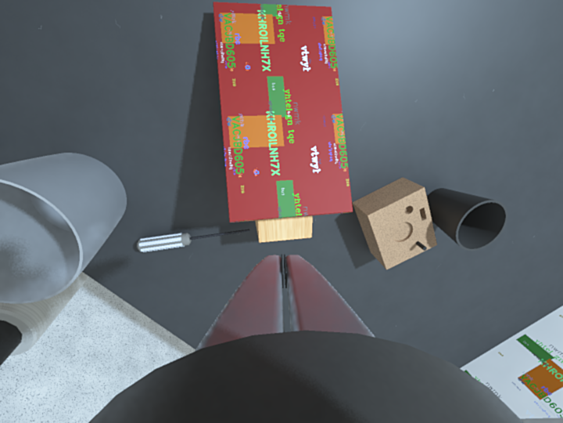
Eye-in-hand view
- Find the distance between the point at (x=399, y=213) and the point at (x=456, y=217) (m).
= 0.071
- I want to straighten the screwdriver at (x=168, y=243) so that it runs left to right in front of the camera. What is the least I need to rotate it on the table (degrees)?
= 4
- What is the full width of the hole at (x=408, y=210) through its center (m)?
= 0.013
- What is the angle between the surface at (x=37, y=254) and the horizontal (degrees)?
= 87
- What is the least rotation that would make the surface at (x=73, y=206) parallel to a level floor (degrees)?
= 89
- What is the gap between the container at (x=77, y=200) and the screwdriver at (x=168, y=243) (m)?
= 0.034
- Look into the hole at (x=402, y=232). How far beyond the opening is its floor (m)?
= 0.004
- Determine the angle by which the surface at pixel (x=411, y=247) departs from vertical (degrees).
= 89
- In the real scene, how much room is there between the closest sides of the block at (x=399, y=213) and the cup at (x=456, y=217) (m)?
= 0.011
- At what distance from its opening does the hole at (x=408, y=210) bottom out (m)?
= 0.009
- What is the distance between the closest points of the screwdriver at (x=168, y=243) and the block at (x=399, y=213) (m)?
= 0.161
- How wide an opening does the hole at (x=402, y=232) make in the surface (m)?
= 0.032
